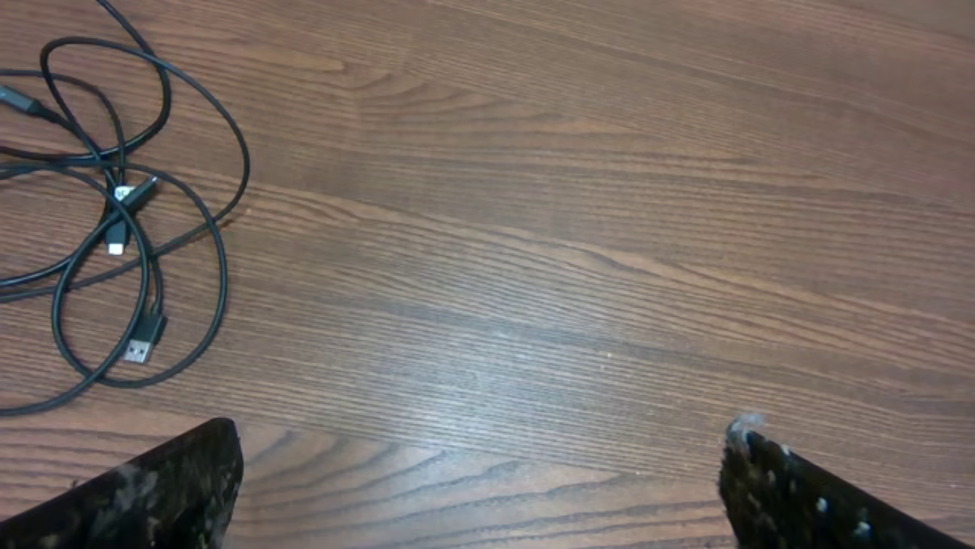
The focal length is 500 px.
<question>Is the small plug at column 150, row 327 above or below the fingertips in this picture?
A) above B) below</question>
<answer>A</answer>
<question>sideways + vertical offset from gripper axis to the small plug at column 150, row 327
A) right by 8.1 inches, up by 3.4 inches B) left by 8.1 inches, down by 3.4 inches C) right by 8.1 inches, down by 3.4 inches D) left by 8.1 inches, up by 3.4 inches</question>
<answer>B</answer>
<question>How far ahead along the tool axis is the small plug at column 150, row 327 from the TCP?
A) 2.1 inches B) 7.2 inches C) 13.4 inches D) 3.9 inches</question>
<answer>B</answer>
